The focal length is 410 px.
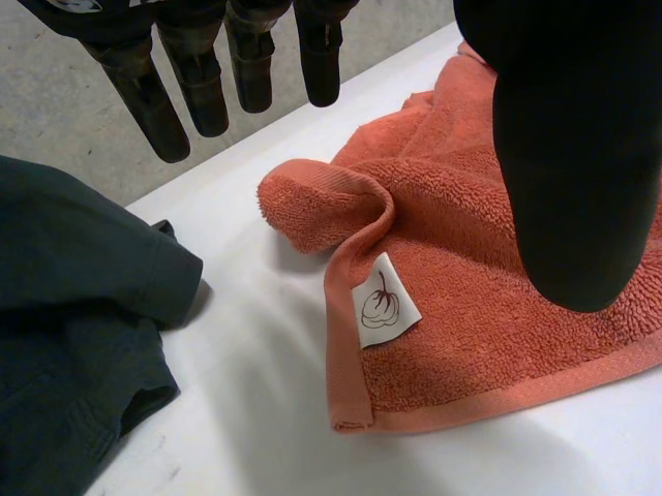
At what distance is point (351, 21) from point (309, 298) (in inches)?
28.76

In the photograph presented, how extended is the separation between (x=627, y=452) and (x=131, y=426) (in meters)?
0.224

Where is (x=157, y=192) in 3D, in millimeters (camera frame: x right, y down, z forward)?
(-289, -98, 672)

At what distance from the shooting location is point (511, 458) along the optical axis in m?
0.137

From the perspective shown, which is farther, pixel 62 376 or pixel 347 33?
pixel 347 33

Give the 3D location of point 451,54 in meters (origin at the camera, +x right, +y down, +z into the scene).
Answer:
(0.189, -0.314, 0.640)

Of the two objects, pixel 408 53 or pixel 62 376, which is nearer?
pixel 62 376

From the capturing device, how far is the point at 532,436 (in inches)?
5.52

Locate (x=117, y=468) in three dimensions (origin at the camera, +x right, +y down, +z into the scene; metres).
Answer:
(-0.106, 0.108, 0.199)

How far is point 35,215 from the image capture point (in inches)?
9.22

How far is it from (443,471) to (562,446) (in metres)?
0.040

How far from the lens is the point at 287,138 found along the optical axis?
0.611 metres

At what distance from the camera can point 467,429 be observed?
0.495 ft

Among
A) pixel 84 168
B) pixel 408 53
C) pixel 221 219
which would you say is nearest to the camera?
pixel 221 219

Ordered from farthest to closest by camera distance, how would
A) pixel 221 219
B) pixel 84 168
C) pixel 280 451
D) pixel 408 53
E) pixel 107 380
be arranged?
pixel 408 53, pixel 84 168, pixel 221 219, pixel 107 380, pixel 280 451

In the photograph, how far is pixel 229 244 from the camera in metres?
0.368

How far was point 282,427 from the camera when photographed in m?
0.183

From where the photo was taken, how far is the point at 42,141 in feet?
1.974

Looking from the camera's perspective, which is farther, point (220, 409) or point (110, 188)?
point (110, 188)

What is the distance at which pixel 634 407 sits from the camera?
13.6cm

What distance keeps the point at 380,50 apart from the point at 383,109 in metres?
0.397

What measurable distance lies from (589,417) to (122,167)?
71.0cm

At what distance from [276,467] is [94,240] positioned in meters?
0.173
